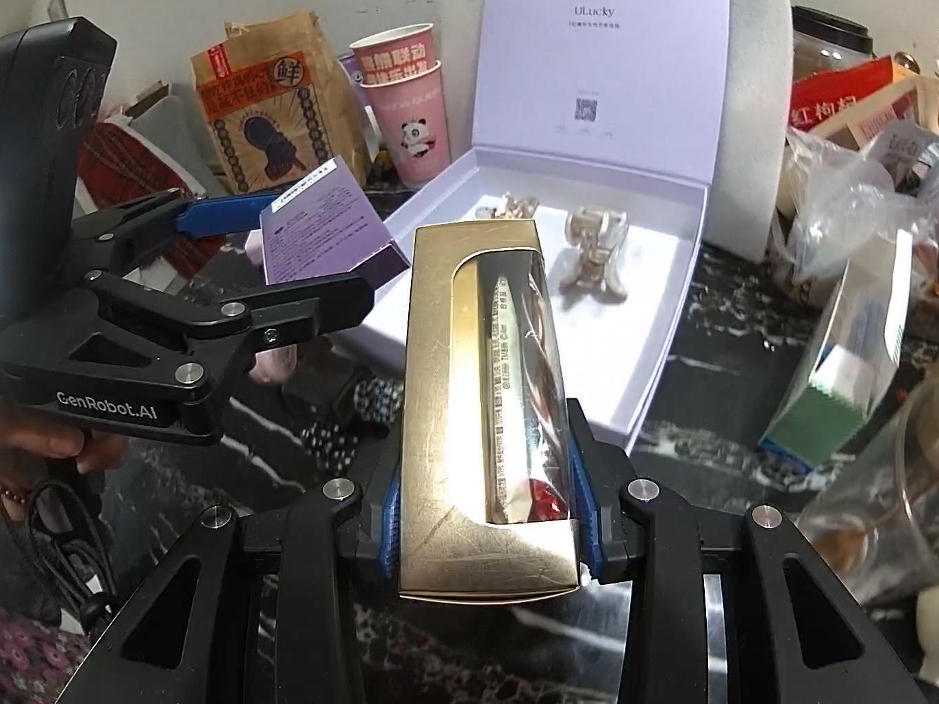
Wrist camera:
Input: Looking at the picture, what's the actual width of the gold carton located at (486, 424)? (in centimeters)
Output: 3.6 cm or so.
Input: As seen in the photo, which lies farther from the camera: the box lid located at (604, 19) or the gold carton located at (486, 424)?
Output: That's the box lid.
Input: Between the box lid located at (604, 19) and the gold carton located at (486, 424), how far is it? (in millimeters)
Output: I'd say 339 mm.
